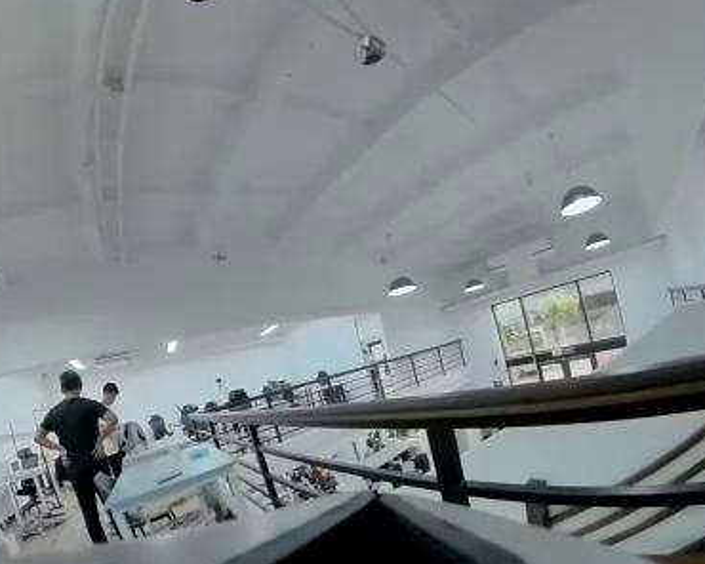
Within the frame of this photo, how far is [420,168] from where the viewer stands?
13.379 ft

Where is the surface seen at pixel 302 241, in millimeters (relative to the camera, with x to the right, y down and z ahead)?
(-894, -735, 5267)

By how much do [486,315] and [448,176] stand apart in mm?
3527

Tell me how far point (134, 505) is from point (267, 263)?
4.192 meters

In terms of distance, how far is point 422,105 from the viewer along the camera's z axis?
3060 mm

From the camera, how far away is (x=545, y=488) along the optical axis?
38.6 cm

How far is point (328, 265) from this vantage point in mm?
5714

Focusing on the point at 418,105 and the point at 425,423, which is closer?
the point at 425,423

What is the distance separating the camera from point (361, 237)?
544.2 centimetres

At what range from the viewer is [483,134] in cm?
352.5

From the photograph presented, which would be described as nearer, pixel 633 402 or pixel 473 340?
pixel 633 402

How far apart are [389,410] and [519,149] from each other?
4438 millimetres

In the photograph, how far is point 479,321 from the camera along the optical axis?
20.678 feet

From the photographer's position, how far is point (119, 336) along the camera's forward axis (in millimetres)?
3312

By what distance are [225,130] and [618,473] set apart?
13.679ft

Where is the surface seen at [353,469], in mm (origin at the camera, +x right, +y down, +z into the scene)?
(-8, 607, 810)

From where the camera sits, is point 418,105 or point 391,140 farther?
point 391,140
